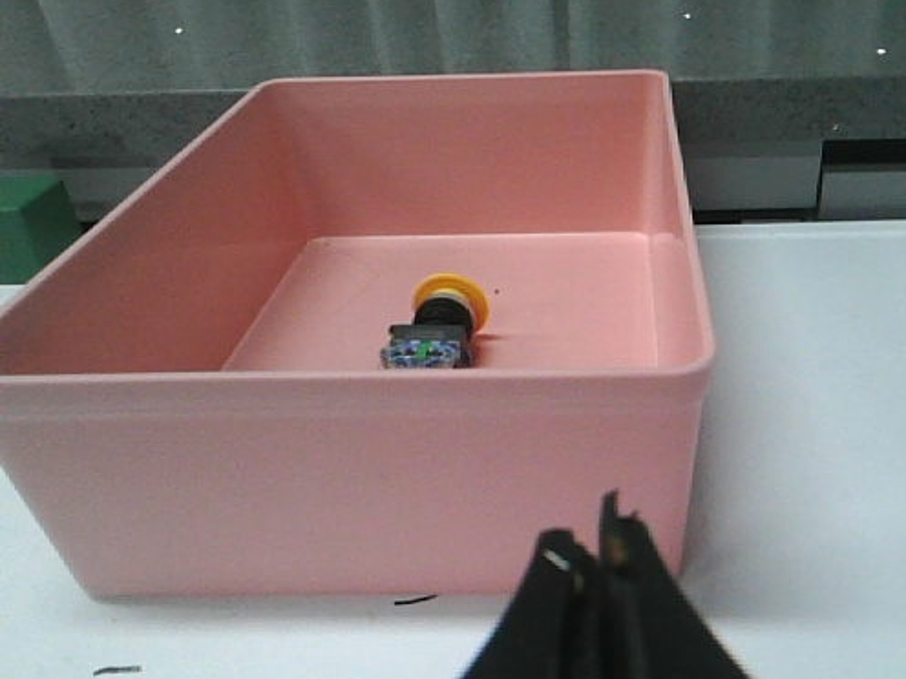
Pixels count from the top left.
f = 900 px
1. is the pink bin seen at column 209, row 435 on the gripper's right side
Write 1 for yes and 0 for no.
0
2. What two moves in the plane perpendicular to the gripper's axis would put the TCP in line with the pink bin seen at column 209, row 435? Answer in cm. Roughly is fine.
Go 12 cm to the left and 5 cm down.
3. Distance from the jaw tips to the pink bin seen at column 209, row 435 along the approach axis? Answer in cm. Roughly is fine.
It's 15 cm.
